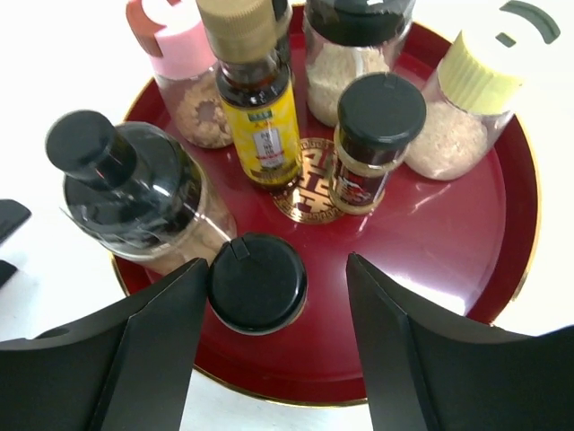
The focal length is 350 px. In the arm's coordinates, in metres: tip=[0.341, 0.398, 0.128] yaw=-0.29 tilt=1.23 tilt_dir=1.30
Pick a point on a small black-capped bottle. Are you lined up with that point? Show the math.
Small black-capped bottle: pixel (257, 274)
Going straight down, the gripper lands at: (276, 264)
Error right in the image ≈ -0.007 m
Error up in the image ≈ -0.006 m
Image right, in the arm's axes = (cos(yaw), sin(yaw)) = (cos(-0.29), sin(-0.29)) = (0.958, -0.286)
Image up, in the arm's axes = (-sin(yaw), cos(yaw)) = (0.286, 0.958)
Move = error right * image right + error up * image up = -0.007 * (0.958, -0.286) + (-0.006) * (0.286, 0.958) = (-0.008, -0.004) m
Goal = tip + move = (0.341, 0.398) + (-0.008, -0.004) = (0.333, 0.394) m
Distance to move = sqrt((-0.008)^2 + (-0.004)^2) = 0.009 m
Lined up (within 0.02 m)? 0.009 < 0.02, so yes
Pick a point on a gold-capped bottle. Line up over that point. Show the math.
Gold-capped bottle: pixel (254, 81)
Going straight down, the gripper lands at: (276, 264)
Error right in the image ≈ -0.008 m
Error up in the image ≈ 0.079 m
Image right, in the arm's axes = (cos(yaw), sin(yaw)) = (cos(-0.29), sin(-0.29)) = (0.958, -0.286)
Image up, in the arm's axes = (-sin(yaw), cos(yaw)) = (0.286, 0.958)
Move = error right * image right + error up * image up = -0.008 * (0.958, -0.286) + 0.079 * (0.286, 0.958) = (0.015, 0.078) m
Goal = tip + move = (0.341, 0.398) + (0.015, 0.078) = (0.356, 0.476) m
Distance to move = sqrt(0.015^2 + 0.078^2) = 0.079 m
Lined up before the move (within 0.02 m)? 0.079 >= 0.02, so no
